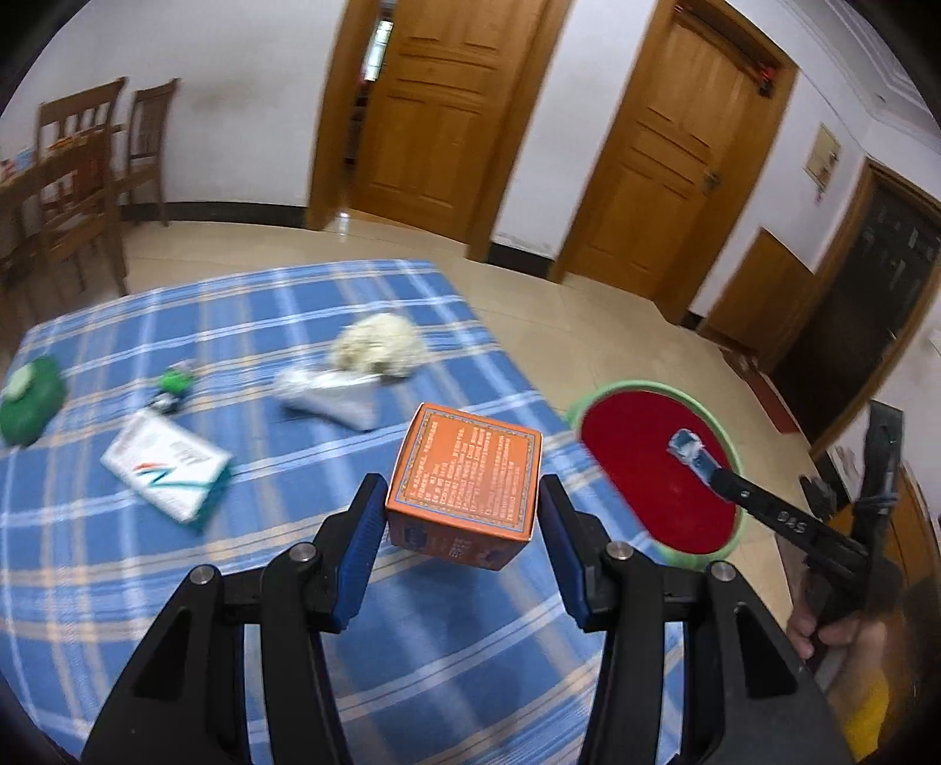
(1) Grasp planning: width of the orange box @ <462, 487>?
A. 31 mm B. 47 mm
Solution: B
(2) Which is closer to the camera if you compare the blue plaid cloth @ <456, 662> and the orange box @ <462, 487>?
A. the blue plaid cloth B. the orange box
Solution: B
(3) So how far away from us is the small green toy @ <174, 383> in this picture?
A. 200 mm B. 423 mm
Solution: A
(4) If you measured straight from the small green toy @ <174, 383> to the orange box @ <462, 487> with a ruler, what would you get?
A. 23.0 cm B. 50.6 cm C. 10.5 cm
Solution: A
